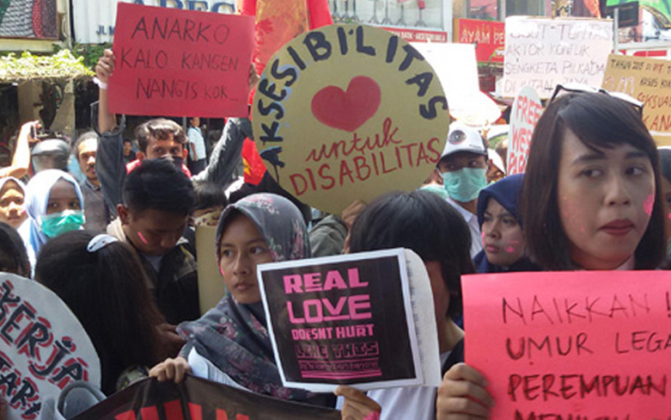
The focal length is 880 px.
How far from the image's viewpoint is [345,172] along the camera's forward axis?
292 cm

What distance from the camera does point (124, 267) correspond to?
2.55 metres

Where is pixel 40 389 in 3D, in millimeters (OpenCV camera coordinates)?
(-746, 453, 2236)

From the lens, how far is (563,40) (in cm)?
637

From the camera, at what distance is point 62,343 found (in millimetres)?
2238

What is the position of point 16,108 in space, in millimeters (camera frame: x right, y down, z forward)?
(-5771, -1844, 15905)

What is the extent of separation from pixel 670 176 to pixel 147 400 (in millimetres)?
1558

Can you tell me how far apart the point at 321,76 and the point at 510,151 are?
4.27ft

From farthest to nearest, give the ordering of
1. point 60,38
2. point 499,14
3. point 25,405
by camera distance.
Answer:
point 499,14
point 60,38
point 25,405

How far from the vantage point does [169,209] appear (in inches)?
126

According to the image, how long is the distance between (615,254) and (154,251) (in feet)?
6.46

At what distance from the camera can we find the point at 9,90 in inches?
627

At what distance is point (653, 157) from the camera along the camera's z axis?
1.70 meters

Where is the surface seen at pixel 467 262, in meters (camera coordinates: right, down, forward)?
(0.31, 0.12, 2.04)

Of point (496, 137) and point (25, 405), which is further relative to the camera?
point (496, 137)

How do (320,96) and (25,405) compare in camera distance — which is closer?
(25,405)

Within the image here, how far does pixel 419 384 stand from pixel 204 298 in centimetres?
130

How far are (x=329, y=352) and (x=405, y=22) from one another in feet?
69.8

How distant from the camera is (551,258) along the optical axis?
1.73 meters

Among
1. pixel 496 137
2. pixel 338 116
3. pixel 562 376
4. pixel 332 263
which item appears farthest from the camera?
pixel 496 137

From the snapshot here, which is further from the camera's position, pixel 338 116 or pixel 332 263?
pixel 338 116

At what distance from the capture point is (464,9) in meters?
25.1

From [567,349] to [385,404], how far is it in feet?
1.86
